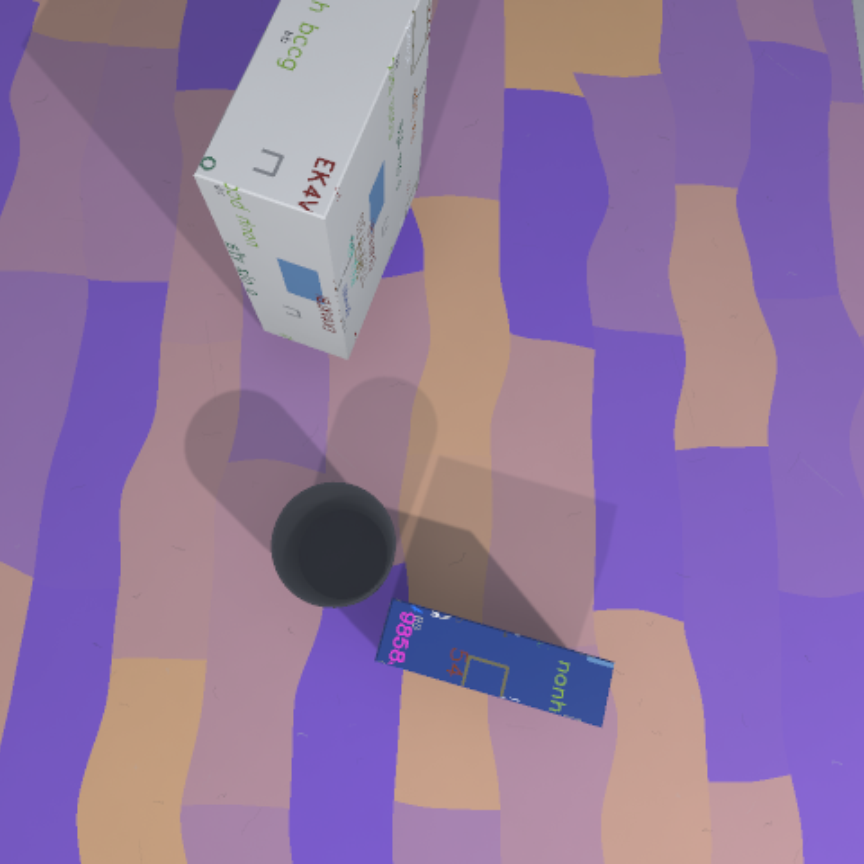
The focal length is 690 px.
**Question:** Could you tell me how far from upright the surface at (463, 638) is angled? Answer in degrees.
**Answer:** 90 deg

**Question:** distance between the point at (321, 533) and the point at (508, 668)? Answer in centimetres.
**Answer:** 13.2 centimetres

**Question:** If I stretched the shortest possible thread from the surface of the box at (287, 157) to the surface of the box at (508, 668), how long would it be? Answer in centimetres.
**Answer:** 13.9 centimetres

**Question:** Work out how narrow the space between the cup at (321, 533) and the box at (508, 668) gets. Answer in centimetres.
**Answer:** 0.7 centimetres

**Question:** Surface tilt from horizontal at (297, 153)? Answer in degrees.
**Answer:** 0 deg

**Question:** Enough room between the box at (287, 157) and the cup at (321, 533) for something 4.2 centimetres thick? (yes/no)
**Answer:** Yes

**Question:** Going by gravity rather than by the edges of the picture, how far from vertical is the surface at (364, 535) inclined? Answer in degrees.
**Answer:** 90 deg

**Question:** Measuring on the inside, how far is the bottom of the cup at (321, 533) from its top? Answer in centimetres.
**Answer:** 6.7 centimetres

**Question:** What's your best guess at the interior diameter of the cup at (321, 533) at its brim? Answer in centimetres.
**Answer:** 5.4 centimetres

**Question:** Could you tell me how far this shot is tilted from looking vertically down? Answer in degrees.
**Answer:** 14 deg

